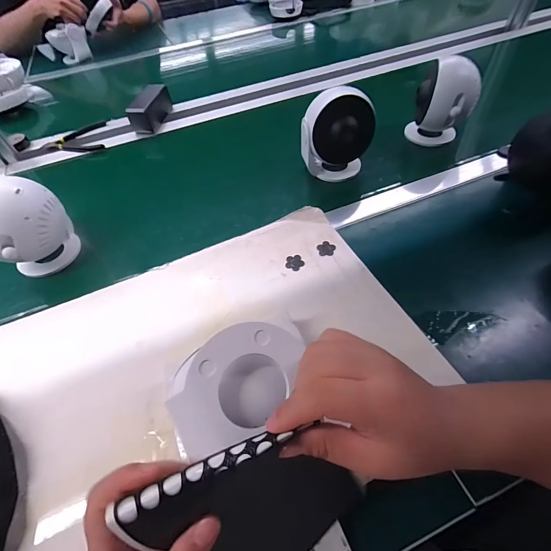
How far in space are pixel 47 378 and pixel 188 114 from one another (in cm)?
65.7

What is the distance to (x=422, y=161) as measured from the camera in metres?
0.63

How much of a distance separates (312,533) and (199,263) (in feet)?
1.09

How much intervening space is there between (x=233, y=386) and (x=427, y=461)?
0.418 feet

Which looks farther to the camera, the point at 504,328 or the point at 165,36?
the point at 165,36

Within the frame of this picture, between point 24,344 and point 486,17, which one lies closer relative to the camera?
point 24,344

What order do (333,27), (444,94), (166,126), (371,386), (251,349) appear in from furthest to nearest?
(333,27), (166,126), (444,94), (251,349), (371,386)

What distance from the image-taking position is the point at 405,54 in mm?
875

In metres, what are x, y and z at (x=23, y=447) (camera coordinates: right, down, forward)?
(-0.257, 0.176, 0.318)

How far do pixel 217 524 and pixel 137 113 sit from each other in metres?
0.76

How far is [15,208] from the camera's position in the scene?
1.302ft

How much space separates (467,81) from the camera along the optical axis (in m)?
0.53

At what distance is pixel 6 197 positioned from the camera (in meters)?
0.39

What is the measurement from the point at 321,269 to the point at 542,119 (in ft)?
1.22

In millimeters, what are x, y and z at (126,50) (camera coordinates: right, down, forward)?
(-554, -838, 1160)

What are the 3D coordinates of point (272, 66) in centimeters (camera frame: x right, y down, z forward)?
(-1.3, -90.8, 135.8)

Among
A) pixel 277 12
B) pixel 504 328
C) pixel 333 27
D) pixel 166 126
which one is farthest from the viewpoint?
pixel 333 27

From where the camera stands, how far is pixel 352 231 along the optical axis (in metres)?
0.48

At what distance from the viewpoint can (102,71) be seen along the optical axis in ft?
3.57

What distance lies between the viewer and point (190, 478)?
0.16 m

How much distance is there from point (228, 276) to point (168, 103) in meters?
0.57

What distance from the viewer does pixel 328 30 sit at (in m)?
1.32

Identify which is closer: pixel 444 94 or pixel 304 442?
pixel 304 442
